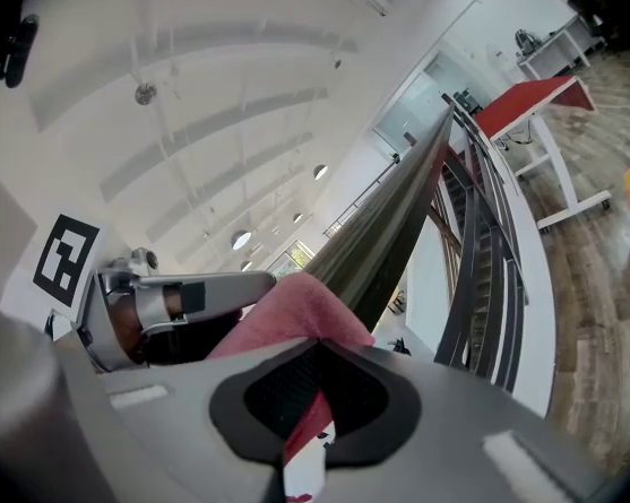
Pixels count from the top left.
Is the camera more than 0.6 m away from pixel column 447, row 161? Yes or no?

no

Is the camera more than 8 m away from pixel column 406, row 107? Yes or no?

no

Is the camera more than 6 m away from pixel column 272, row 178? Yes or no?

no

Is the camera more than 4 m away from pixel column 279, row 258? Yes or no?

yes

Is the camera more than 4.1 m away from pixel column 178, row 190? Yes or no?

no

